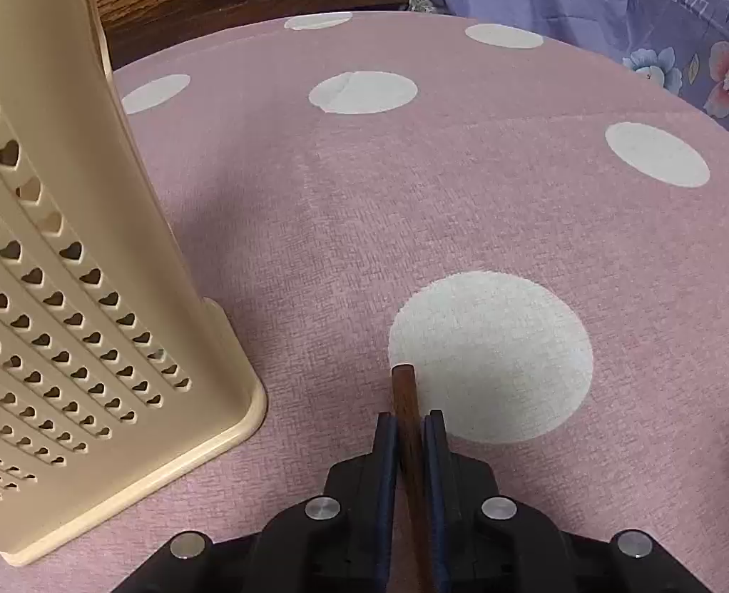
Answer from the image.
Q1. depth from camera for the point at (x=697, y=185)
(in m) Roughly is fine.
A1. The depth is 0.19 m.

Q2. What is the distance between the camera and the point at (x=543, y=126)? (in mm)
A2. About 230 mm from the camera.

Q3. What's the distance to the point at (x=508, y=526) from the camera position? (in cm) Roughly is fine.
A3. 7 cm, roughly.

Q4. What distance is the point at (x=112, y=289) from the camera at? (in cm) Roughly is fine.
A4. About 7 cm.

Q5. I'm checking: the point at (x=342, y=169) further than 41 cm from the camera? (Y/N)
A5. N

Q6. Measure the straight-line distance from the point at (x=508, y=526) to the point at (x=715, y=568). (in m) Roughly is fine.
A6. The distance is about 0.10 m.

